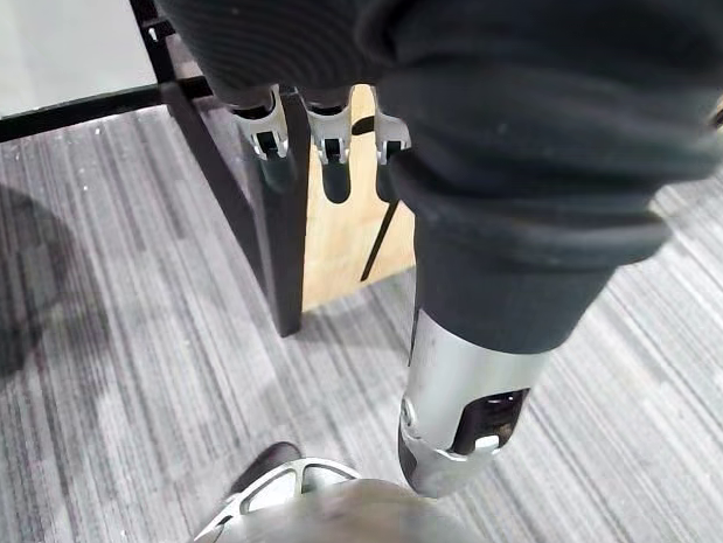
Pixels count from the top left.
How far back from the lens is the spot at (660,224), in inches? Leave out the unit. 2.4
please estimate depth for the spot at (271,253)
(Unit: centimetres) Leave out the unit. 40.3
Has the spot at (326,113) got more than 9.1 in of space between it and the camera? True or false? false
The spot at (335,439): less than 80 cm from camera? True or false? true
